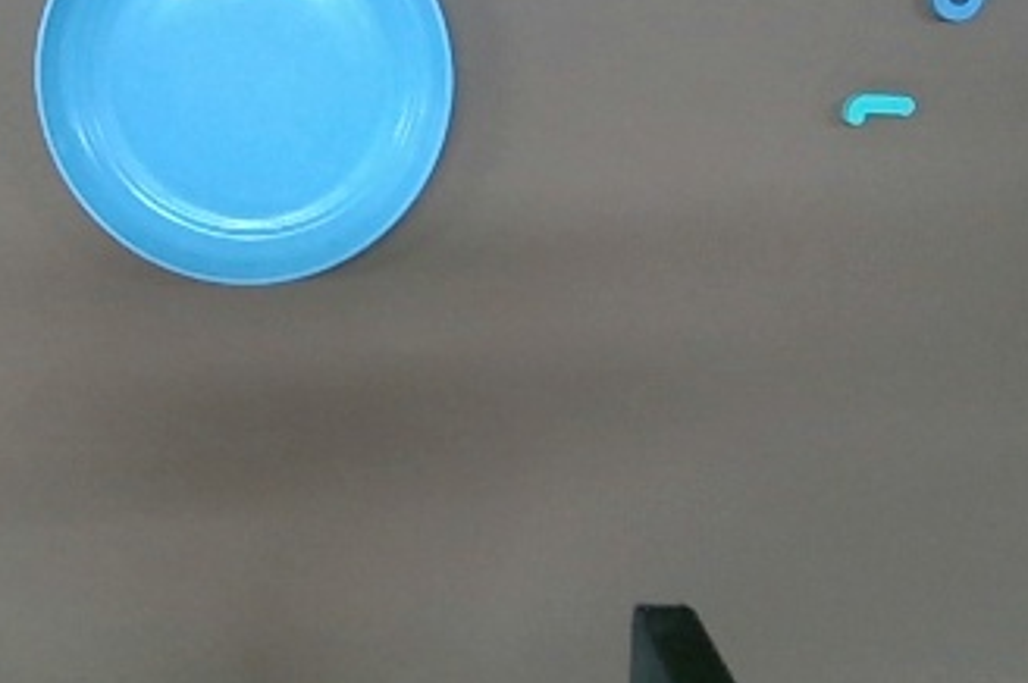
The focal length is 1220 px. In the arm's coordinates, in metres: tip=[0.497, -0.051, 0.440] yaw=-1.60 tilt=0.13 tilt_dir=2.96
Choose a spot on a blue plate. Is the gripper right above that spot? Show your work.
Blue plate: at (242, 36)
Going straight down, the gripper lands at: (351, 103)
Offset right in the image ≈ -0.052 m
Offset up in the image ≈ 0.033 m
Image right, in the arm's axes = (cos(yaw), sin(yaw)) = (cos(-1.60), sin(-1.60)) = (-0.029, -1.000)
Image up, in the arm's axes = (-sin(yaw), cos(yaw)) = (1.000, -0.029)
Move = offset right × image right + offset up × image up = -0.052 × (-0.029, -1.000) + 0.033 × (1.000, -0.029) = (0.035, 0.051) m
Target = tip + move = (0.497, -0.051) + (0.035, 0.051) = (0.532, 0.000) m
Length of the move = √(0.035² + 0.051²) = 0.062 m
Lined up (within 0.02 m)? 0.062 ≥ 0.02, so no
